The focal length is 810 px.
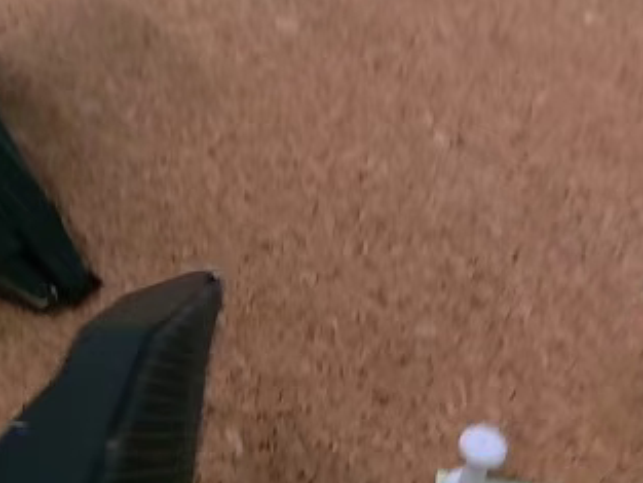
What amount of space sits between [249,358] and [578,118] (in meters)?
0.09

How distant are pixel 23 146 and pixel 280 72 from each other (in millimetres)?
57

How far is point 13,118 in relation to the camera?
17.7cm

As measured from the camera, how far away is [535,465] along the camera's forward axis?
4.79 inches

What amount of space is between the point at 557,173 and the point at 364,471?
74 millimetres

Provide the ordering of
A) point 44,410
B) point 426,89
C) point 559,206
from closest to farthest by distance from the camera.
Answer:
point 44,410 → point 559,206 → point 426,89

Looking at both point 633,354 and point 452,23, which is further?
point 452,23

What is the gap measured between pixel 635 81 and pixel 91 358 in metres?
0.14

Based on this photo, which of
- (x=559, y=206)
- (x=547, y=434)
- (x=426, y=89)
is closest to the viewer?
(x=547, y=434)

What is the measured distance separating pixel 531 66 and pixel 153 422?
136mm

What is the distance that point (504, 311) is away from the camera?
5.50 inches

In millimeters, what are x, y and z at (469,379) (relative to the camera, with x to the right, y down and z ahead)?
(24, 22, 131)

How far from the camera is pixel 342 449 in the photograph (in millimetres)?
125

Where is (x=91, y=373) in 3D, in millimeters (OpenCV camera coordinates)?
(-21, 12, 75)

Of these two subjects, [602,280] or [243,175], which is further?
[243,175]

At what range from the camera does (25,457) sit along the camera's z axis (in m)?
0.07

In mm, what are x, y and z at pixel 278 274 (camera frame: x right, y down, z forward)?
(-8, 6, 147)

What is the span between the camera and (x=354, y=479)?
122 millimetres

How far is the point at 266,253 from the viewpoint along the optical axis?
0.15 meters

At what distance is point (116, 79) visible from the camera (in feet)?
0.60

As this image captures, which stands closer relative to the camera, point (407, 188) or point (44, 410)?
point (44, 410)

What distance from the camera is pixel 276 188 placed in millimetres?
160

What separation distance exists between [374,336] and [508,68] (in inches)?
3.08
